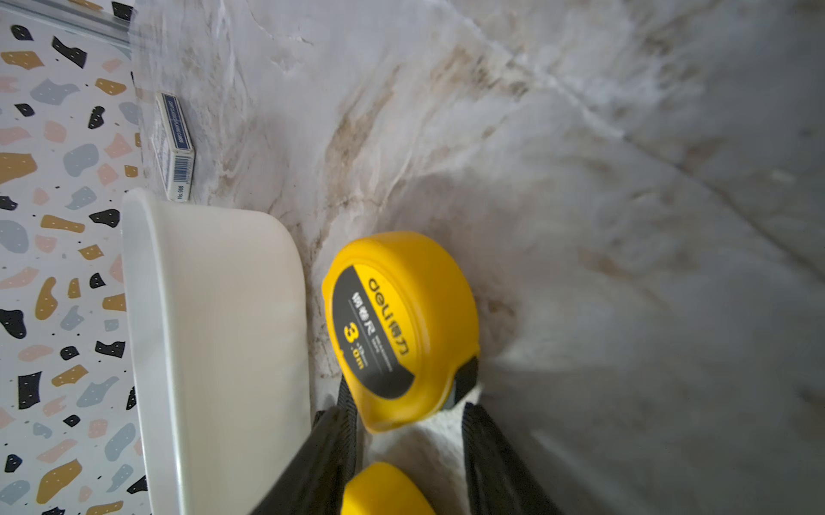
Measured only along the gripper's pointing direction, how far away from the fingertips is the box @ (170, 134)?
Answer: 24 centimeters
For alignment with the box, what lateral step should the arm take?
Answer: 24 centimeters left
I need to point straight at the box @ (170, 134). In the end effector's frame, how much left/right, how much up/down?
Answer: 24 centimeters left / 6 centimeters up
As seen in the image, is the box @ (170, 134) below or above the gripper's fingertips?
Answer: above
